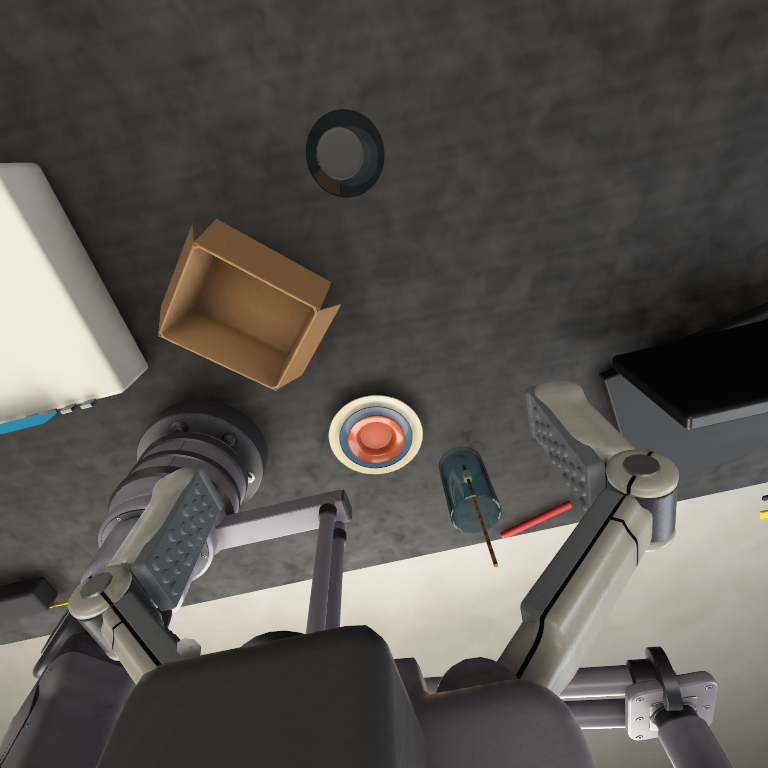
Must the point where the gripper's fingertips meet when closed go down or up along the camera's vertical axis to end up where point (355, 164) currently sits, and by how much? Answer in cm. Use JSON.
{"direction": "up", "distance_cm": 17.4}

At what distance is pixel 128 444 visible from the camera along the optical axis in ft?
2.507

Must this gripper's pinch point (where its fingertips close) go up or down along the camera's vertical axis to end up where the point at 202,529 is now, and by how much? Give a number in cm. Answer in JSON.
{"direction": "down", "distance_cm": 2.1}

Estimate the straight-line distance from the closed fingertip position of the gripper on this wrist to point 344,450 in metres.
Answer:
0.642

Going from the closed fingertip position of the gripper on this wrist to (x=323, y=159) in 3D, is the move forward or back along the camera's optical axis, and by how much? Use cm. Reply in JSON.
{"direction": "forward", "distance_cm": 18.6}

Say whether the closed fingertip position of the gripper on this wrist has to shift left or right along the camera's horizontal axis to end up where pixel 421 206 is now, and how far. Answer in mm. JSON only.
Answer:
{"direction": "right", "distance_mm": 57}

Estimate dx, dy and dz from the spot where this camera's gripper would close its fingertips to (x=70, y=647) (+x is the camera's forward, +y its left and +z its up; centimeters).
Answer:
(25.3, 26.3, -20.8)

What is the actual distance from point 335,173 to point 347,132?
0.090 ft

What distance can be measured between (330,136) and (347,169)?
0.023 m

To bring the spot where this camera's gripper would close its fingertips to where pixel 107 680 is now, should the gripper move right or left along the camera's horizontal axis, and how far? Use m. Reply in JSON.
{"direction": "left", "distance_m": 0.221}

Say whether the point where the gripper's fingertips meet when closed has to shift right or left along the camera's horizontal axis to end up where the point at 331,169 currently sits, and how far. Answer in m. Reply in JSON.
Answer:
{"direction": "left", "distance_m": 0.032}

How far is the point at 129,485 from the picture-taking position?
58.4 cm

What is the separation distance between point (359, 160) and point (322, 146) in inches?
1.06

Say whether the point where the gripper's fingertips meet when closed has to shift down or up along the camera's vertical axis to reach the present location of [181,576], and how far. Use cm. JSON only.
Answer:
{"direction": "down", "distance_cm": 2.8}

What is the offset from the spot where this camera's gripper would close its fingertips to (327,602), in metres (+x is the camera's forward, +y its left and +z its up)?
(0.366, 0.058, -0.224)

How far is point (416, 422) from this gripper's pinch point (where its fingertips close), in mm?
623

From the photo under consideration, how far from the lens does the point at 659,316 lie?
0.697m

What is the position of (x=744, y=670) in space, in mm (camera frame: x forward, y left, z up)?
(2619, -2119, -1684)

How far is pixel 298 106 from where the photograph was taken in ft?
1.818

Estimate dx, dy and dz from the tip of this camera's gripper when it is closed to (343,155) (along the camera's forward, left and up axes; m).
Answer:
(0.186, 0.023, 0.179)
